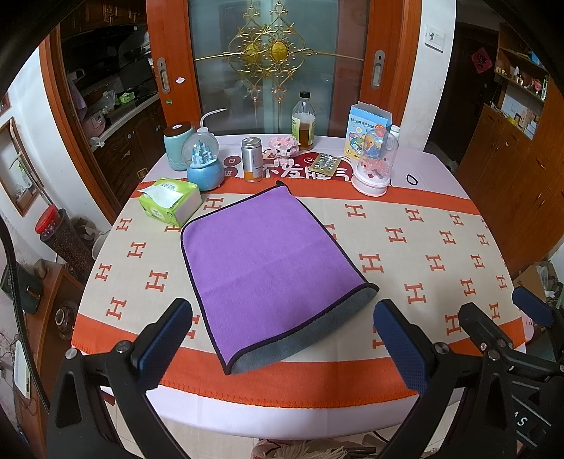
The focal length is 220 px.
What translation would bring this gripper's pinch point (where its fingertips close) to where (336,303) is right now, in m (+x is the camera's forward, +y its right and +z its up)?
(0.207, 0.092, -0.071)

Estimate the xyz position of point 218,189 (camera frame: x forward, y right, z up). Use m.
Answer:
(0.548, -0.165, 0.131)

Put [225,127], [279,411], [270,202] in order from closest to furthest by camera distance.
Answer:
1. [279,411]
2. [270,202]
3. [225,127]

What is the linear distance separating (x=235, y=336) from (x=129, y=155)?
5.351ft

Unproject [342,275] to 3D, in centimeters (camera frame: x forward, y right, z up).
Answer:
(39.2, 11.5, -6.7)

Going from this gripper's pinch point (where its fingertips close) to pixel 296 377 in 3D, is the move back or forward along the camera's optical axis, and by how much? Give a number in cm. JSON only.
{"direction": "forward", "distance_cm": 15.4}

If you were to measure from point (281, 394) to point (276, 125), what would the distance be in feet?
2.86

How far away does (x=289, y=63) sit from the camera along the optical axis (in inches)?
22.30

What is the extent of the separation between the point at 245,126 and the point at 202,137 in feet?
1.31

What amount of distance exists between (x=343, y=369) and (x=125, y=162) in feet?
5.72

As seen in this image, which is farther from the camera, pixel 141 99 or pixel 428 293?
pixel 141 99

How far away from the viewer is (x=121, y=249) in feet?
1.41

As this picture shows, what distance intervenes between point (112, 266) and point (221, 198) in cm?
32.6

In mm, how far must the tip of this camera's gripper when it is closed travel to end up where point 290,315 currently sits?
235

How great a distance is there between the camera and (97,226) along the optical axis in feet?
3.83

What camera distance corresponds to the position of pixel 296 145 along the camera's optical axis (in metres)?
0.61

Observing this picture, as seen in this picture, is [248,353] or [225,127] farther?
[225,127]

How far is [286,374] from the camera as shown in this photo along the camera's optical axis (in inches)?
11.36

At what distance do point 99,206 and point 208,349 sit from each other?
134.8 centimetres

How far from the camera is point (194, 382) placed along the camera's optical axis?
0.891 ft

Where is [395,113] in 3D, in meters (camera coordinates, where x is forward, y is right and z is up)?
(0.649, 0.442, 0.484)

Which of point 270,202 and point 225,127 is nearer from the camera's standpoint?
point 270,202

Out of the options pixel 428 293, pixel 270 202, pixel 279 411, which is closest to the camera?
pixel 279 411

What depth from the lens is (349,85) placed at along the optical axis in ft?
2.06

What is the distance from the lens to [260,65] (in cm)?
57.7

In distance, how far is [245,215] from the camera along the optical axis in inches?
18.93

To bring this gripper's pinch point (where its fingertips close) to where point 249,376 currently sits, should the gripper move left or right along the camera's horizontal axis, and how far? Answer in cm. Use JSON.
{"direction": "left", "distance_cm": 4.9}
